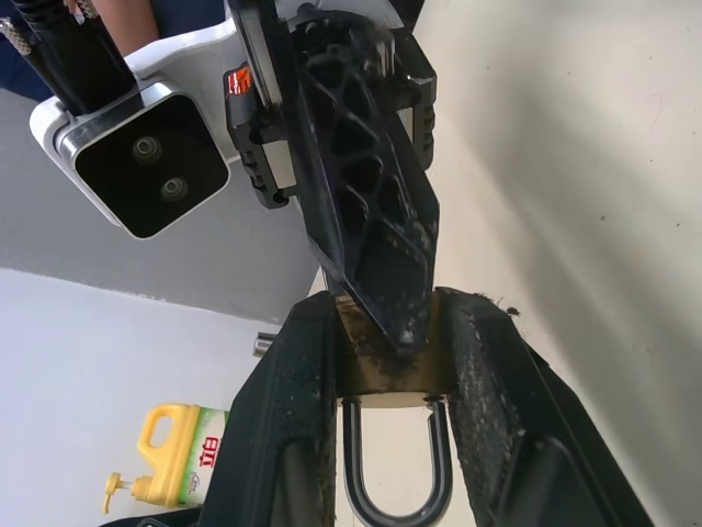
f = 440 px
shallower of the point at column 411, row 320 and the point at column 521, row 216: the point at column 411, row 320
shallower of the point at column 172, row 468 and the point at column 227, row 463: the point at column 227, row 463
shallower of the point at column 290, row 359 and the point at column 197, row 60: the point at column 290, row 359
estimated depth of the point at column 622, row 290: 15.3cm
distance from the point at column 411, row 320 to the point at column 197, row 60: 10.5cm
